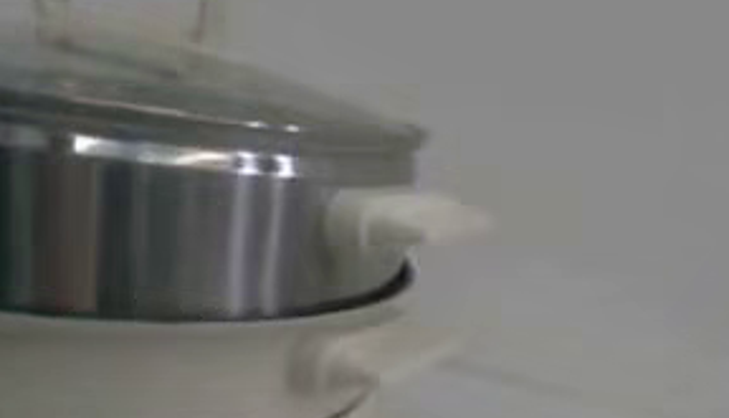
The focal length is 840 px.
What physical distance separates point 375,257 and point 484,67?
0.400 meters

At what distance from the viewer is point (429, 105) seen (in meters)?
0.745

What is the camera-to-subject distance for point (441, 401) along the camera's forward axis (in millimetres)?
657

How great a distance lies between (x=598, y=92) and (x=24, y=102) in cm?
49.5

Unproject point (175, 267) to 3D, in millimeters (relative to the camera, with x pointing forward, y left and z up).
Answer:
(307, 65, -21)

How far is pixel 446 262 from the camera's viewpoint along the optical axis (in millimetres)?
734

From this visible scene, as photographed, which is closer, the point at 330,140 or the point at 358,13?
the point at 330,140

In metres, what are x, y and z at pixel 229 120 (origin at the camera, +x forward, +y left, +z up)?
(0.312, 0.046, 0.030)

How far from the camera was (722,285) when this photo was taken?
25.34 inches

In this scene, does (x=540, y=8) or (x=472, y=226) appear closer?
(x=472, y=226)

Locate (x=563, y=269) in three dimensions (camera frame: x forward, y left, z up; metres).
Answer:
(0.695, -0.169, -0.051)

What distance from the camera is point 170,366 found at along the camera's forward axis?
0.312 m

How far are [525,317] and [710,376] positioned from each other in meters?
0.165

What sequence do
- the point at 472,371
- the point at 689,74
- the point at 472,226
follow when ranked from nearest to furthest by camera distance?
the point at 472,226 → the point at 689,74 → the point at 472,371

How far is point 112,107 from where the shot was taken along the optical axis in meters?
0.296

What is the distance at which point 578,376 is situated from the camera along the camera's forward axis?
69.3 centimetres

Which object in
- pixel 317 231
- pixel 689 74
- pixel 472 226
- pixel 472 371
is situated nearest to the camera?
pixel 317 231

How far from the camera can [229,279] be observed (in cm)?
31.6

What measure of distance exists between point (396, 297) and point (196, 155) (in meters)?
0.121

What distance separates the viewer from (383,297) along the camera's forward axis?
0.374 meters

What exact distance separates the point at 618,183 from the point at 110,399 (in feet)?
1.577

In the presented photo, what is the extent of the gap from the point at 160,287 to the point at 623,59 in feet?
1.583

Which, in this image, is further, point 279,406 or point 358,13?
point 358,13
